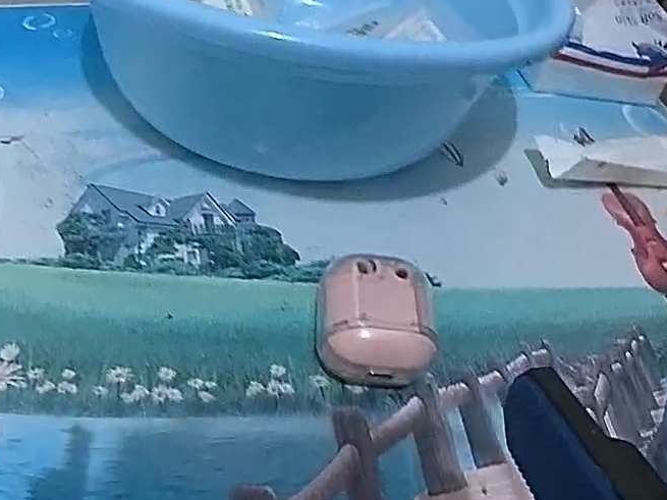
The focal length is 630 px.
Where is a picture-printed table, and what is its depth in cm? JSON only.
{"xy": [65, 496], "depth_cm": 16.5}
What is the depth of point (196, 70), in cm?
22.5
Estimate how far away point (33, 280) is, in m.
0.22
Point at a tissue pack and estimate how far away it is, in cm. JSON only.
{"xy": [618, 22], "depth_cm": 37.3}
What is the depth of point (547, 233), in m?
0.28
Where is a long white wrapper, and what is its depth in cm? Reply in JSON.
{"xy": [640, 155], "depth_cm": 31.5}
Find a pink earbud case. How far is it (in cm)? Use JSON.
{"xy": [375, 318], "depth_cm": 19.5}
